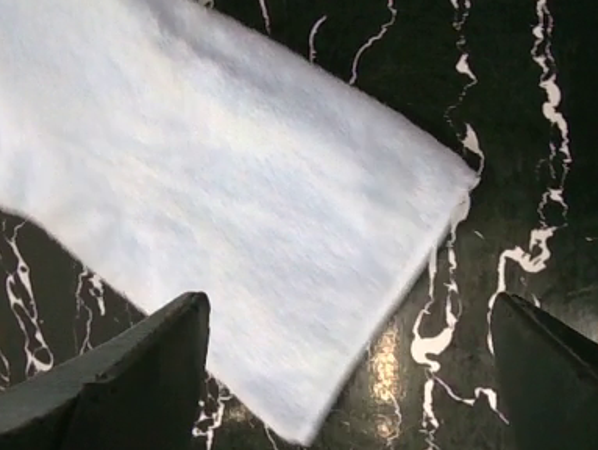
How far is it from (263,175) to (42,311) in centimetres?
21.4

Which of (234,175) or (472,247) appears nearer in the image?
(472,247)

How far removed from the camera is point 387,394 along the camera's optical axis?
319 mm

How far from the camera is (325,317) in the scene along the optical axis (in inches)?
12.36

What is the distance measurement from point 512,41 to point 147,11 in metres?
0.18

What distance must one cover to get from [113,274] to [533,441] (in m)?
0.30

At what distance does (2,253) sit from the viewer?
443 millimetres

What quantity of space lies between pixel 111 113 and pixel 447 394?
22.9 cm

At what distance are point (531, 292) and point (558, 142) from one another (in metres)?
0.07

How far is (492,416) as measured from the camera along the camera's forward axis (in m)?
0.29

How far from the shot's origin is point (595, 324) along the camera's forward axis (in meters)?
0.26

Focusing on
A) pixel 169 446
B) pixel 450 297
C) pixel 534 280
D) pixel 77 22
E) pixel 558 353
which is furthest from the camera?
pixel 77 22

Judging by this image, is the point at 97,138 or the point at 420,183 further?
the point at 97,138

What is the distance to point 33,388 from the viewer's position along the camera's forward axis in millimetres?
93

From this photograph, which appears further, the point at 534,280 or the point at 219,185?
the point at 219,185

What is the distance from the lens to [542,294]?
0.27m

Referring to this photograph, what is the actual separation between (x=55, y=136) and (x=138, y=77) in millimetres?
70

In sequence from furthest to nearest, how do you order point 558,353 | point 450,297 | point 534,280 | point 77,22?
point 77,22
point 450,297
point 534,280
point 558,353

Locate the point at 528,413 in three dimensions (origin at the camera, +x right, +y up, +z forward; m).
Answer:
(0.045, -0.037, 0.116)

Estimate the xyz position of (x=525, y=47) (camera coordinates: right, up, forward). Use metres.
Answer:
(0.099, 0.078, 0.260)

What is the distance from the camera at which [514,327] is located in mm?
127

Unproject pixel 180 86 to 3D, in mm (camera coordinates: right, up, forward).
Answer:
(-59, 69, 314)

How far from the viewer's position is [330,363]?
1.043ft
